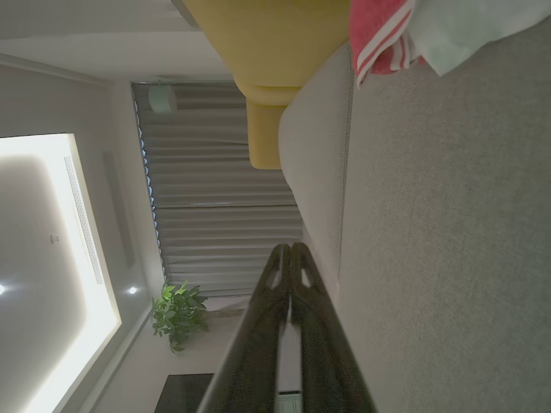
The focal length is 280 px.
Which sits in front relative to the camera, pixel x=244, y=194 or pixel x=3, y=296? pixel x=3, y=296
What distance separates pixel x=376, y=84 from the camera? [metres] Digits only. 0.29
Tell me the distance from the viewpoint to pixel x=162, y=71. [metres] Digits only. 2.87
Depth comparison between pixel x=160, y=140 and pixel x=199, y=48: which is farther? pixel x=160, y=140
Less than 5 meters between the lens and pixel x=6, y=384? Return a boolean. True
What's the straight distance from pixel x=199, y=48 over to pixel x=376, y=84? [metres] Digits only. 2.05
